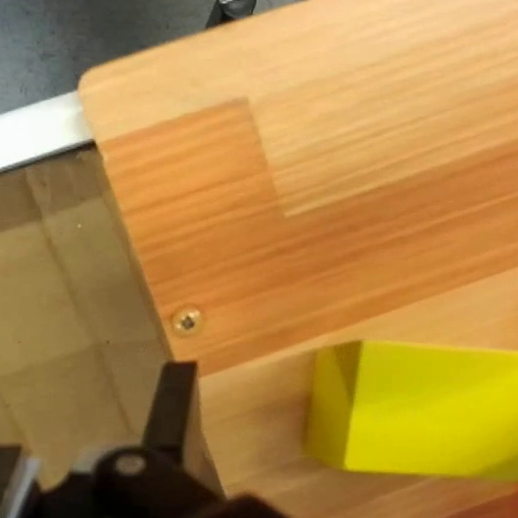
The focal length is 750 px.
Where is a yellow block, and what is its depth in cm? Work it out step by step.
Position in the image: (425, 410)
Edge pixels: (422, 473), (431, 347)
Size in pixels = √((431 − 422)² + (473 − 347)²) = 126 px
Real size ≈ 3.1 cm
Depth = focal length × real size / size in pixels = 750 × 3.1 / 126 = 18.5 cm
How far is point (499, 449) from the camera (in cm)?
18.0
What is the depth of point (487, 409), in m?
0.18
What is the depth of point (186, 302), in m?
0.18
